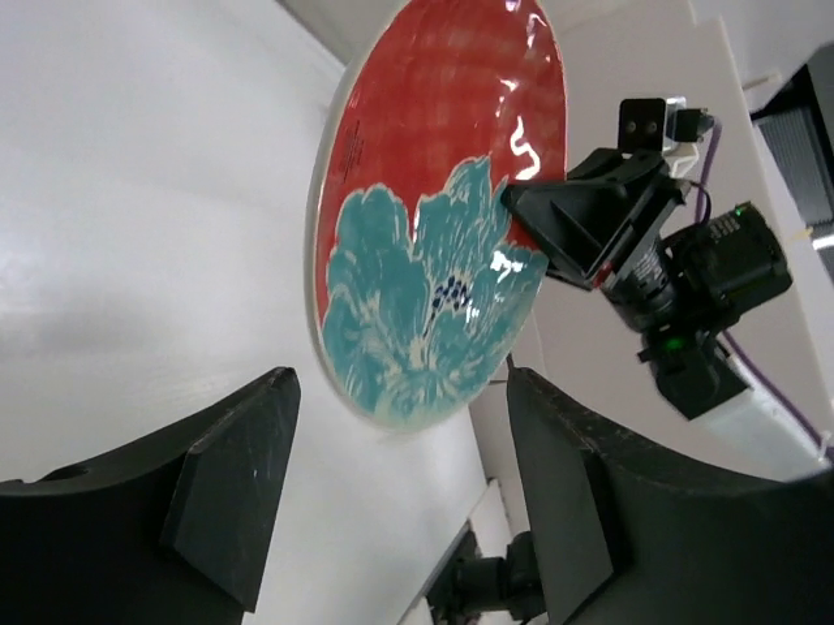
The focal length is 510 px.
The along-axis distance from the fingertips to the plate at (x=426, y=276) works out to 9 cm.
